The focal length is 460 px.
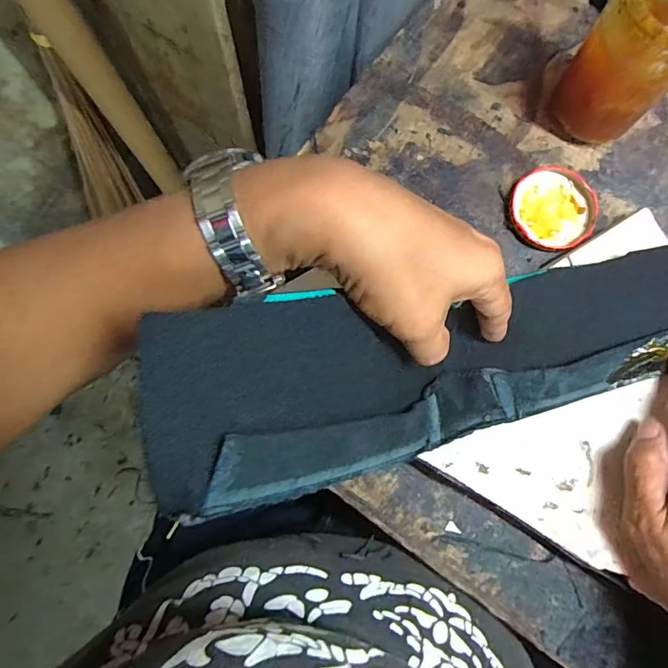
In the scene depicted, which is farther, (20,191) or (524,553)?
(20,191)

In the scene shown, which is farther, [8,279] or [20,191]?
[20,191]

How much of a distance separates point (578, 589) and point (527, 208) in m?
0.247

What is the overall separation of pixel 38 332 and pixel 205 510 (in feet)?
0.277

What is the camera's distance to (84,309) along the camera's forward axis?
17.5 centimetres

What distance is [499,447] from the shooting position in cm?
27.7

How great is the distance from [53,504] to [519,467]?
111.9 centimetres

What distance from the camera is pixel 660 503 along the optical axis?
0.769 ft

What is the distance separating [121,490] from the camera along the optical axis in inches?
42.98

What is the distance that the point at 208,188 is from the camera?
0.541ft

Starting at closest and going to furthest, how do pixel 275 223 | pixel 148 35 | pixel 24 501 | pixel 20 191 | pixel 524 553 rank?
pixel 275 223 → pixel 524 553 → pixel 148 35 → pixel 20 191 → pixel 24 501

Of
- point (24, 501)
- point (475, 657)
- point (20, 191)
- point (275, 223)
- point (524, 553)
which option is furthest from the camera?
point (24, 501)

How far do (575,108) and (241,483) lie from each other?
30.7cm

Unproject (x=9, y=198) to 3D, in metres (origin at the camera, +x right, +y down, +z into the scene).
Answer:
(-0.520, -0.225, 0.796)

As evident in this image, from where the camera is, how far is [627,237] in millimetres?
284

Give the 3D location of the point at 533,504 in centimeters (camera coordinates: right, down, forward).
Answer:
(11.9, 9.9, 27.2)

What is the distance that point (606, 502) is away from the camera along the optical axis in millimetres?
268

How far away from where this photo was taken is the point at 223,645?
0.204m

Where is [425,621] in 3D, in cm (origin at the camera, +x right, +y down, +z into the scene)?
(5.3, 15.8, 26.9)

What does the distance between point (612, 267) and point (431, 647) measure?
242 millimetres

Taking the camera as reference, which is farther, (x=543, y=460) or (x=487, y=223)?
(x=487, y=223)

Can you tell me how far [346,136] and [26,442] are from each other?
3.425 feet

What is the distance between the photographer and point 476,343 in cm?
27.5
